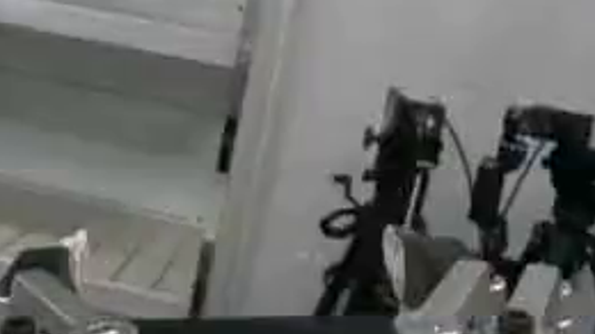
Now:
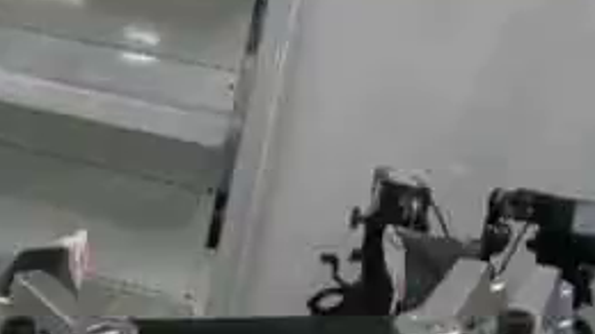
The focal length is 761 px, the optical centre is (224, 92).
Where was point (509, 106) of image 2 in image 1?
[525, 24]
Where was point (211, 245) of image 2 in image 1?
[223, 170]
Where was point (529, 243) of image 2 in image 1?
[545, 161]
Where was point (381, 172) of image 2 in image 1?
[394, 91]
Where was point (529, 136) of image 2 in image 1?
[545, 54]
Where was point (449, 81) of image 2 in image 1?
out of view
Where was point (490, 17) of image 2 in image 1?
out of view
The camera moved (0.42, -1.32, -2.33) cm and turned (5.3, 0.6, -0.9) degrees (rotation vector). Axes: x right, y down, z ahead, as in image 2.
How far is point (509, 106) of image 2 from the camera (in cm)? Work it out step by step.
Match in image 1: (525, 24)
Lens distortion: small
Corrected for the turn = (525, 24) rotated by (-5.3, -0.6, 0.9) degrees = (515, 99)
Shift in y = 99 - 106 = -7 px, too small to triangulate
Estimated depth: about 153.5 cm
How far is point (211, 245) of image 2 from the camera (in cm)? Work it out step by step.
Match in image 1: (223, 170)
Lens distortion: small
Corrected for the turn = (223, 170) rotated by (-5.3, -0.6, 0.9) degrees = (213, 242)
Shift in y = 242 - 245 = -3 px, too small to triangulate
Estimated depth: about 92.9 cm
